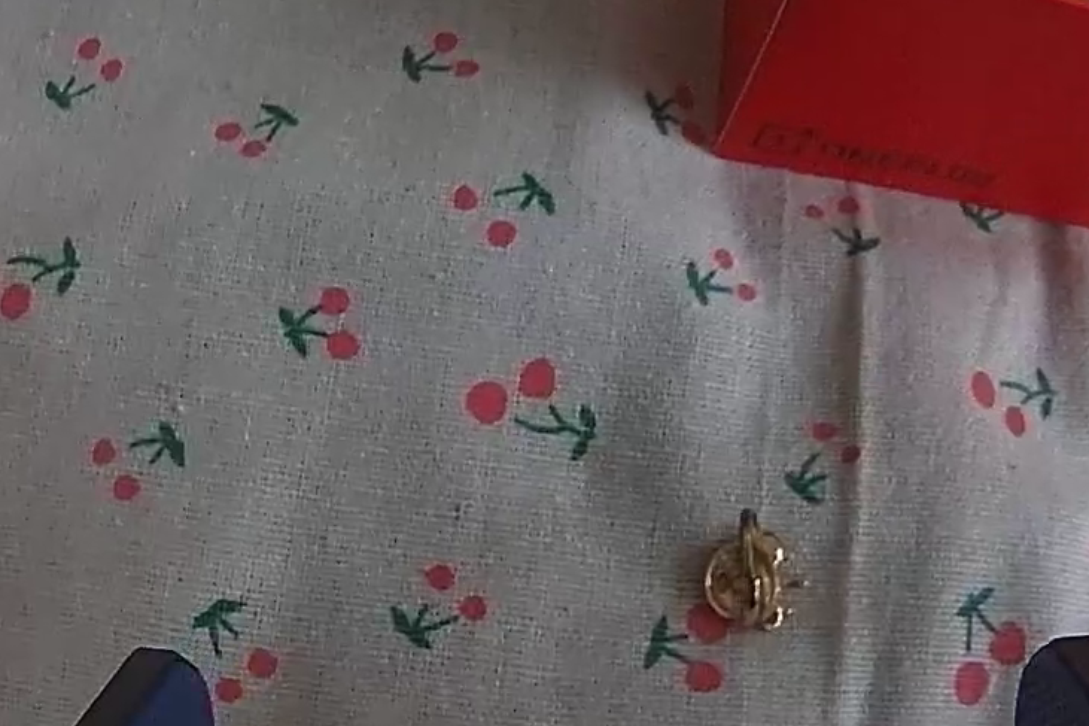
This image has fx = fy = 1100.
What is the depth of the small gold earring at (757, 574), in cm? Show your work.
Real size: about 1.4 cm
Edges: (726, 617), (783, 541)
Size in pixels = sqrt((783 - 726)^2 + (617 - 541)^2) = 95 px
Distance = focal length * real size / size in pixels = 1100 * 1.4 / 95 = 16.2 cm
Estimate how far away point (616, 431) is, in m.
0.158
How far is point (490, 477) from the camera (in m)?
0.154
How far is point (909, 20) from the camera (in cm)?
13.9
